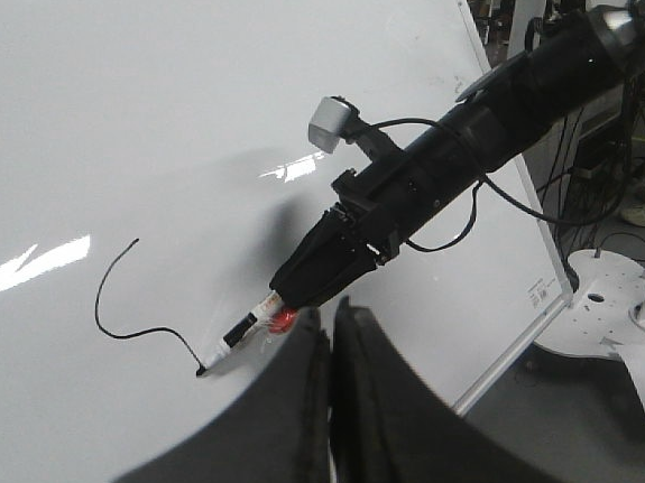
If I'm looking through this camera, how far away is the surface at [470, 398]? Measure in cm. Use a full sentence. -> Looking through the camera, the surface at [470, 398] is about 62.2 centimeters away.
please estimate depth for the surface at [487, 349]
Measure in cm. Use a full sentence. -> The camera sees the surface at [487, 349] at a depth of 64.4 centimeters.
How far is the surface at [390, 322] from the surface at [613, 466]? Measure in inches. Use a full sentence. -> distance from the surface at [390, 322] to the surface at [613, 466] is roughly 53.6 inches
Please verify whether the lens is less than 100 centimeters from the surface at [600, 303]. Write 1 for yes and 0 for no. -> 0
